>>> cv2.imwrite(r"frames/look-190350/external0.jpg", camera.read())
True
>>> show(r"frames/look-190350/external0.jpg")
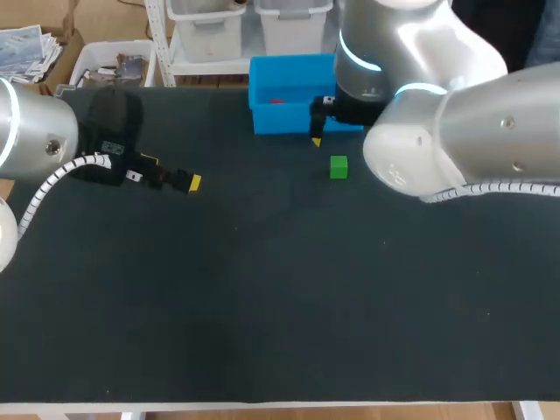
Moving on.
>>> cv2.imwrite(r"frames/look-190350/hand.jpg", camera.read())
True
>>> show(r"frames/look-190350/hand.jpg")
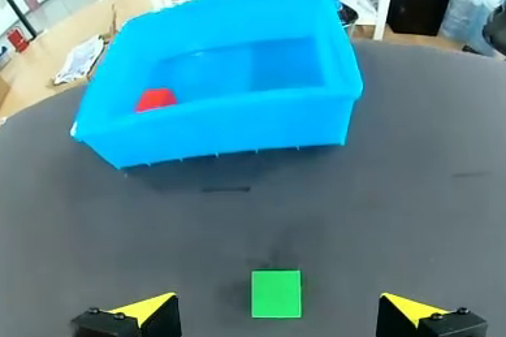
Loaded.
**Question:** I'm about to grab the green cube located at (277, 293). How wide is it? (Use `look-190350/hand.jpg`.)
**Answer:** ~3.1 cm.

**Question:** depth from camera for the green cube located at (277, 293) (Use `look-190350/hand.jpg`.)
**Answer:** ~15.7 cm.

